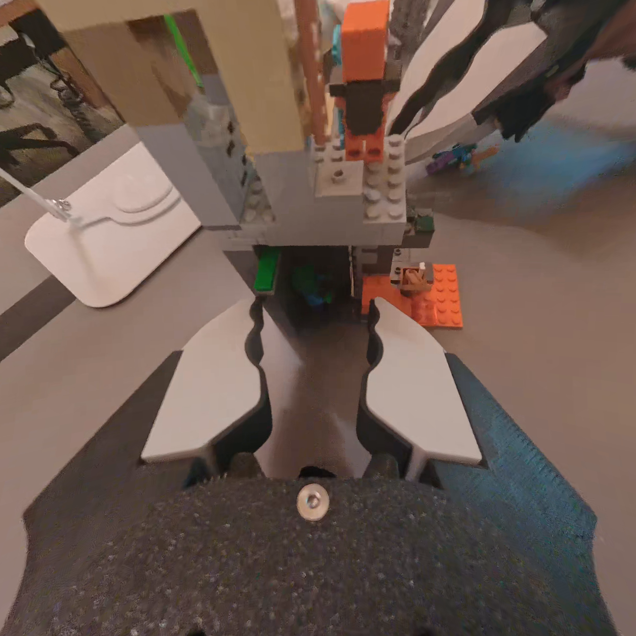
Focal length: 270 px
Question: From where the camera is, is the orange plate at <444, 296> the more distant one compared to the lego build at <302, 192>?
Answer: yes

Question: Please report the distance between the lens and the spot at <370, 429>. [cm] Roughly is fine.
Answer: Close to 7 cm.

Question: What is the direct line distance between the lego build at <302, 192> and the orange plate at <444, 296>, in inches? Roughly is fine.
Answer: Roughly 5 in in a straight line.

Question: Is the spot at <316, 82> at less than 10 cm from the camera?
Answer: yes

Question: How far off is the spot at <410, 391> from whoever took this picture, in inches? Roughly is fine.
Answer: About 3 in.

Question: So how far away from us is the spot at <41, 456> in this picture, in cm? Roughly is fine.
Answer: 18 cm.

